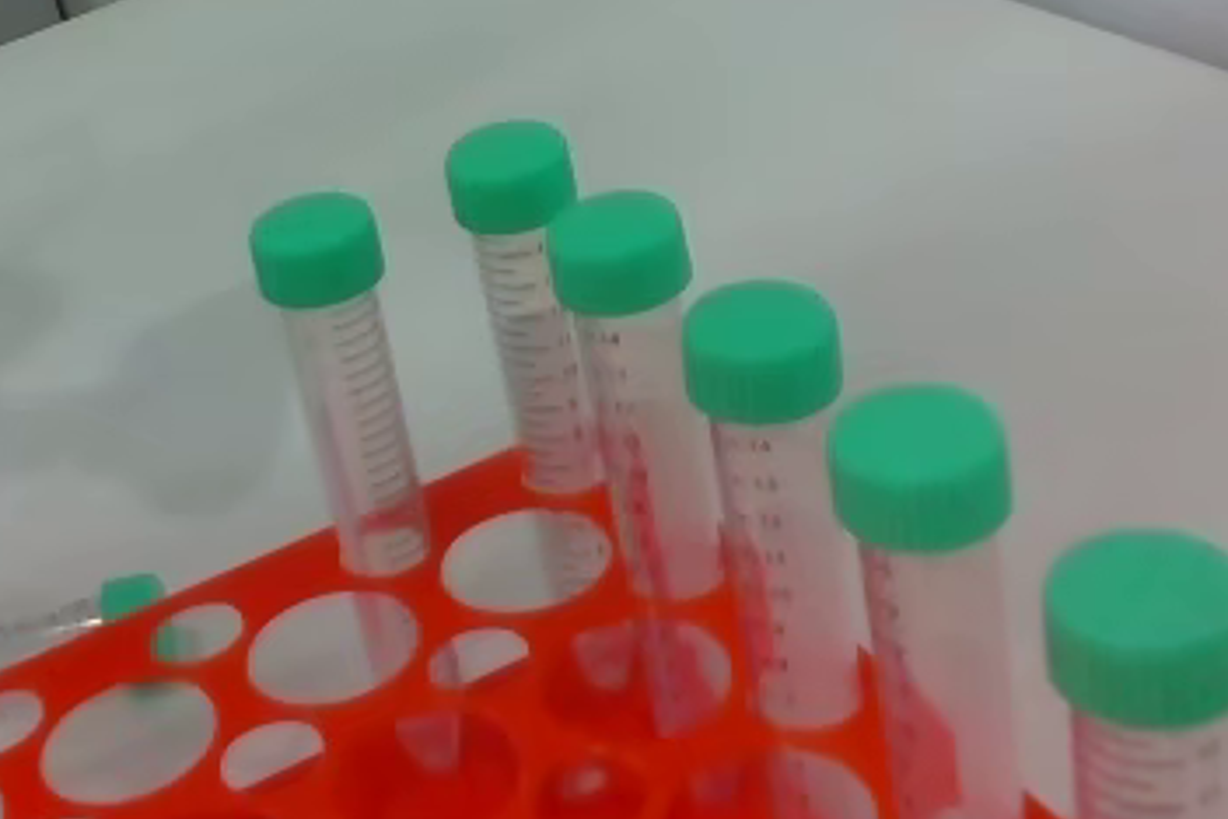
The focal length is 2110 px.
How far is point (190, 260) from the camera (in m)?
0.623
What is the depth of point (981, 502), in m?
0.257
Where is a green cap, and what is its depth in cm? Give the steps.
Location: (1149, 610)
Edge pixels: (1149, 533), (1149, 726)
Size in the image = 726 - 533 = 193 px
Real size ≈ 2.1 cm
Distance from the camera = focal length × real size / size in the image = 2110 × 2.1 / 193 = 23.0 cm
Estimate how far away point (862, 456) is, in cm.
26.2
